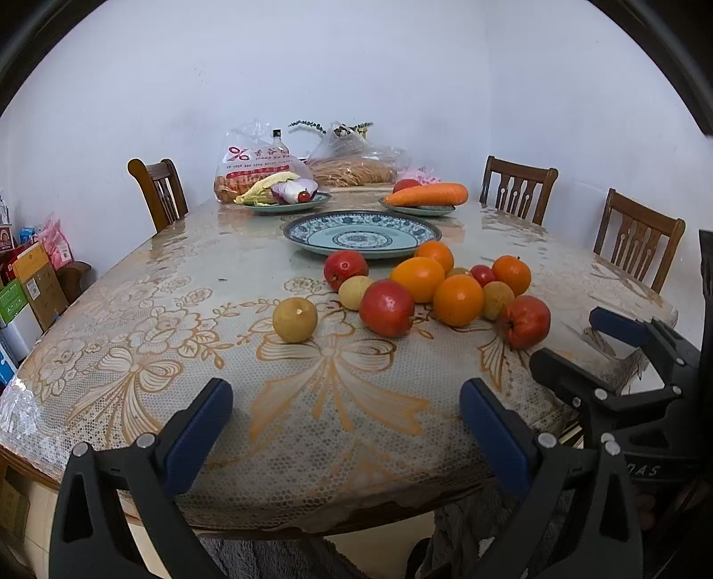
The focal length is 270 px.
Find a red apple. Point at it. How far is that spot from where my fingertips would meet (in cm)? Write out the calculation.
Where the fingertips would meet: pixel (344, 375), depth ≈ 13.1 cm
Red apple: pixel (387, 304), depth ≈ 14.1 cm
Forward = object depth - fingertip depth = 14.1 - 13.1 = 1.0 cm
Right of the fingertips ≈ 2.3 cm
Down from the fingertips ≈ -3.5 cm
Straight-line distance = √(forward² + right² + down²) = √(1.0² + 2.3² + (-3.5)²) = 4.3 cm
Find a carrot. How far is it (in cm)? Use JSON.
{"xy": [436, 193], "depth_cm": 43.7}
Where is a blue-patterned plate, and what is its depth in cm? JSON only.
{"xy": [379, 236], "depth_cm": 31.3}
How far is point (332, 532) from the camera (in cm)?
7.9
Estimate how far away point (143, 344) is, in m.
0.144
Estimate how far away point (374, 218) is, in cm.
36.1
